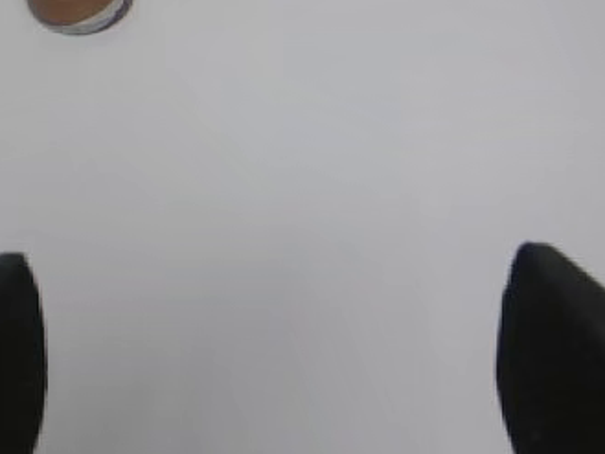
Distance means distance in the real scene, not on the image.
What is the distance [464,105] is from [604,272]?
103 mm

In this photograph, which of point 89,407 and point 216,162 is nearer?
point 89,407

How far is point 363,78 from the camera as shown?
44.4 cm

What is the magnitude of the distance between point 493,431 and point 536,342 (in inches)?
10.18

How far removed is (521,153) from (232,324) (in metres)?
0.160

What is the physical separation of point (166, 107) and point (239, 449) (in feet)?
0.548

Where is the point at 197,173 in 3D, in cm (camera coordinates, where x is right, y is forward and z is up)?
(-4.8, 41.0, 2.4)

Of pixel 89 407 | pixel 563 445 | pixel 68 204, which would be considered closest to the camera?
pixel 563 445

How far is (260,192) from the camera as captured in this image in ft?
1.334

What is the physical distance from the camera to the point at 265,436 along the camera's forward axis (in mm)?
351

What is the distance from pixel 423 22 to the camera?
46.6 centimetres

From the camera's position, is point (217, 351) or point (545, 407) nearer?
point (545, 407)

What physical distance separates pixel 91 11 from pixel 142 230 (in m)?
0.120

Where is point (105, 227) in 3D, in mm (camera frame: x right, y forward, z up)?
(-86, 394, 0)

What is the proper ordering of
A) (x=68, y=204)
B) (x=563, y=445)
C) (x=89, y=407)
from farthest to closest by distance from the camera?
(x=68, y=204)
(x=89, y=407)
(x=563, y=445)

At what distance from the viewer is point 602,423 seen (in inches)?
3.65

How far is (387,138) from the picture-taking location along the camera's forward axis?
1.397 ft

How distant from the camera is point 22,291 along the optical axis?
4.40 inches

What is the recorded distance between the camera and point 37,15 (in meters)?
0.444

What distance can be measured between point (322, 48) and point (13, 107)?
154 millimetres

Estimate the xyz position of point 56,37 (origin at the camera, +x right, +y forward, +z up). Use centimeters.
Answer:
(-12.5, 44.9, 9.6)

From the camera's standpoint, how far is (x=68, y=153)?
0.413m

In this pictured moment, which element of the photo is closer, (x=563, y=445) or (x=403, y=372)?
(x=563, y=445)
